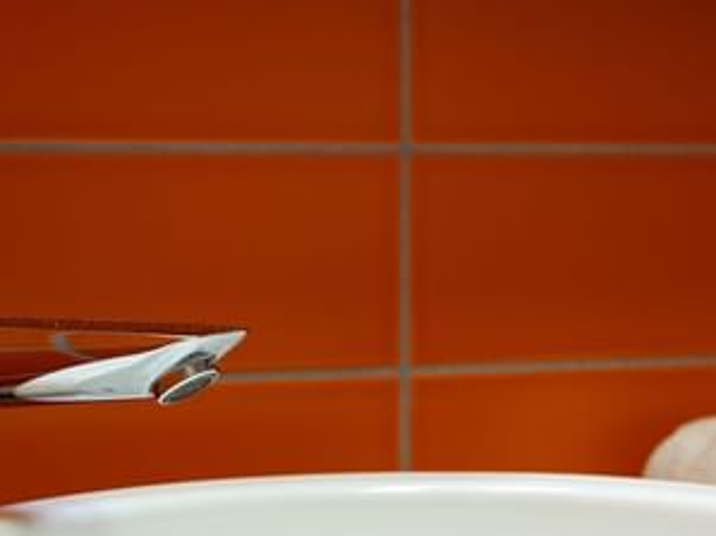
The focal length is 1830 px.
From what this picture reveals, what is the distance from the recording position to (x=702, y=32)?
3.63ft

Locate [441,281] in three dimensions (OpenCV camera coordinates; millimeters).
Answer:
(49, 8, 1078)

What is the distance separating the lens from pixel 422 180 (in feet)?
3.52

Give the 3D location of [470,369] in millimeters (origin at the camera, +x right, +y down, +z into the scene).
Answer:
(67, 61, 1085)

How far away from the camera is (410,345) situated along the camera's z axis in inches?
42.3

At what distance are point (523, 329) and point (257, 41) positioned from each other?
232 millimetres

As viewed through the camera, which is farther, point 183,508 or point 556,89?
point 556,89

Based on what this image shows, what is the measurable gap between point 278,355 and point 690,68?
307 mm

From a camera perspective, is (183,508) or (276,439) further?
(276,439)

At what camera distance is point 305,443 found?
3.50 ft

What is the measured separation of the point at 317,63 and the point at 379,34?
4 centimetres

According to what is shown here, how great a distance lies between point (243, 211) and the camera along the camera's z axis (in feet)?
3.44

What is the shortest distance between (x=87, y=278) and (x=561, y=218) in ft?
0.92

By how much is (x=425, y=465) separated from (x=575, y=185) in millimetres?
191

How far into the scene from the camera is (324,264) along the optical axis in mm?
1062

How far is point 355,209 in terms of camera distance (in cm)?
106

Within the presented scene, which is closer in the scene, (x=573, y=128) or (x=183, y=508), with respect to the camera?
(x=183, y=508)

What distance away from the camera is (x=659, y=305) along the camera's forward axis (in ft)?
3.64

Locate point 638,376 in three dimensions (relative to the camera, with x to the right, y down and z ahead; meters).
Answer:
(0.17, 0.07, 1.11)

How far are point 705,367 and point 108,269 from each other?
1.21 feet

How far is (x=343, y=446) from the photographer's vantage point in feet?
3.52
